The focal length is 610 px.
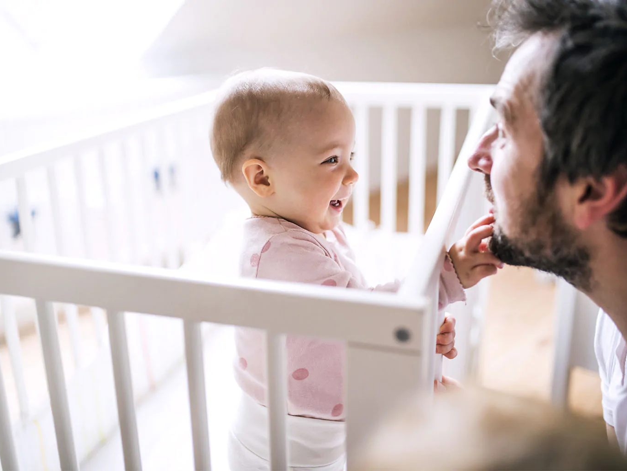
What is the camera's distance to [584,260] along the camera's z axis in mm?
725

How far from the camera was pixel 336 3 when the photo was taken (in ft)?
7.91

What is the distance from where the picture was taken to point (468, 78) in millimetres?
3003

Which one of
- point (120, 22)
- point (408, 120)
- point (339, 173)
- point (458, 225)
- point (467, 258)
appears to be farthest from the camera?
point (408, 120)

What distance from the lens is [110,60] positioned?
231 cm

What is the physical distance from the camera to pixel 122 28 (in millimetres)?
2281

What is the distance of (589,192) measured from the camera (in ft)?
2.13

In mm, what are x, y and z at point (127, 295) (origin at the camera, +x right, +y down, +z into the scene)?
(-180, 57, 585)

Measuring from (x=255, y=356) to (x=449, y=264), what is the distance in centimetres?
31

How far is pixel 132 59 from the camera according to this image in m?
2.33

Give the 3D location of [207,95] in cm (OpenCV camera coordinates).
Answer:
(-29, -38, 168)

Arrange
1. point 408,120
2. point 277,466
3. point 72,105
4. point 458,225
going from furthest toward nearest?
point 408,120 > point 72,105 > point 458,225 > point 277,466

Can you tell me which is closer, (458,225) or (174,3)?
(458,225)

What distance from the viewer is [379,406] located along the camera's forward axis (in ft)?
1.73

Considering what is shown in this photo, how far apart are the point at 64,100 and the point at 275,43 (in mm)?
1071

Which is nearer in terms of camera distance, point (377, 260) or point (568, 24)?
point (568, 24)

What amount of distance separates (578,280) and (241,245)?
1.52 feet

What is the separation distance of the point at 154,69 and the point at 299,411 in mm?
1873

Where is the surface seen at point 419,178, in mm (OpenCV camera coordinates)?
(303, -163, 1751)

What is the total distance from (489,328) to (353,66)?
55.8 inches

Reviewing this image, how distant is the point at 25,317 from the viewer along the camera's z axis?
1.91 meters

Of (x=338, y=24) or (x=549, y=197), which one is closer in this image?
(x=549, y=197)

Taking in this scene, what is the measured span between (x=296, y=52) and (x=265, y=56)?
0.55 feet
